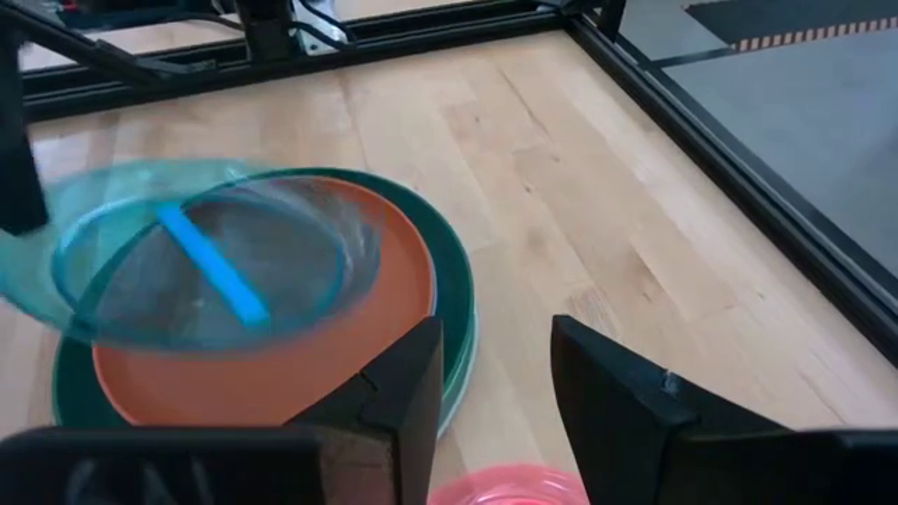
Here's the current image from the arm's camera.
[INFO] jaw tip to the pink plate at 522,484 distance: 198 millimeters
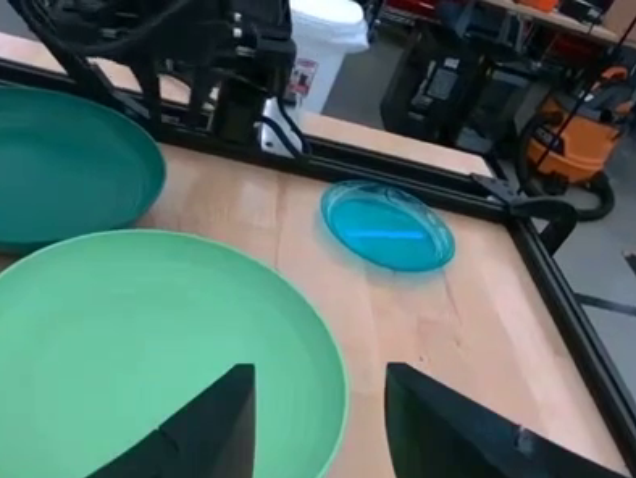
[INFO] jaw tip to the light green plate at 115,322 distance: 301 millimeters
